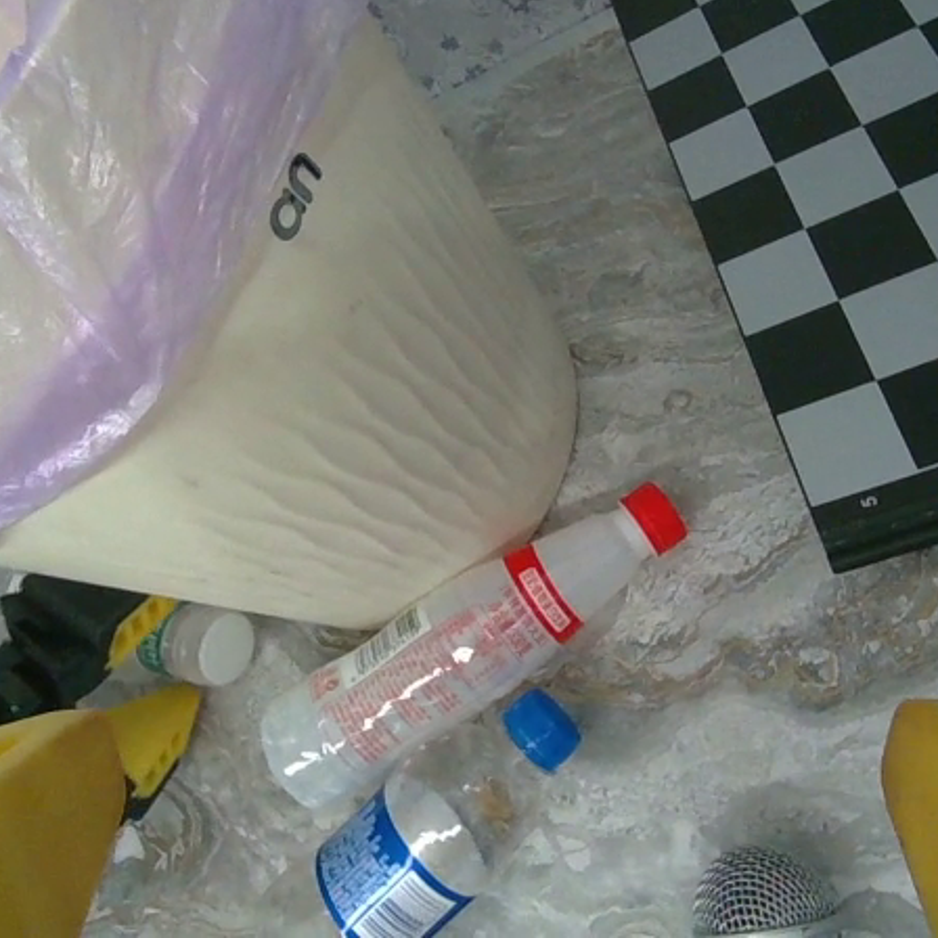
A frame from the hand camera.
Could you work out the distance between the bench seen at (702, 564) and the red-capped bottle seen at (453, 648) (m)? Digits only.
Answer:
0.116
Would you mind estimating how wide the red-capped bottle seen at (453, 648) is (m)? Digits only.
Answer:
0.051
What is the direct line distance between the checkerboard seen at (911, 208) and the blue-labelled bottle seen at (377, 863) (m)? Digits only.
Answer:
0.340
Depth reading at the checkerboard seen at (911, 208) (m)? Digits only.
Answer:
0.337
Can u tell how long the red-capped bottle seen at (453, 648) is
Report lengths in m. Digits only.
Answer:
0.210
